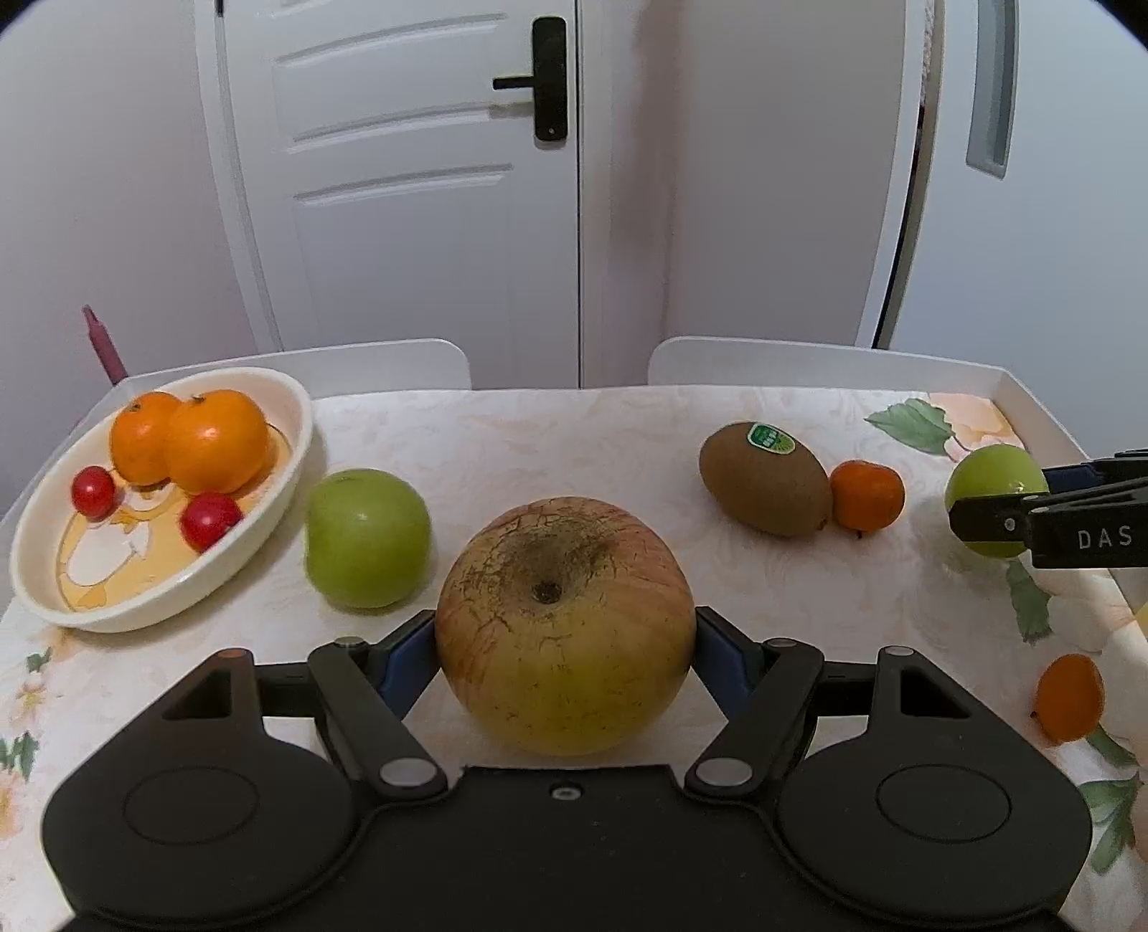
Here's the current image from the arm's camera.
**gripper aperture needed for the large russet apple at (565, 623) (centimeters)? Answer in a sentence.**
To grasp the large russet apple at (565, 623), the gripper must open about 6.4 centimeters.

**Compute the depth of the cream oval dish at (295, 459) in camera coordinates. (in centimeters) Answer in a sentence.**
From the viewpoint of this photo, the cream oval dish at (295, 459) is 21.9 centimeters away.

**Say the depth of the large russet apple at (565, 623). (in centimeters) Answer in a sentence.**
The large russet apple at (565, 623) sits 11.6 centimeters from the camera.

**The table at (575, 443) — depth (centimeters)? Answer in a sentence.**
The table at (575, 443) is at a depth of 27.8 centimeters.

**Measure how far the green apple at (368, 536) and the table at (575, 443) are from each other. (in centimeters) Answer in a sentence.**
The real-world distance between the green apple at (368, 536) and the table at (575, 443) is approximately 13.1 centimeters.

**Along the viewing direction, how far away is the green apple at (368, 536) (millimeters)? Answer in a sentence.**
The distance from the camera to the green apple at (368, 536) is 177 millimeters.

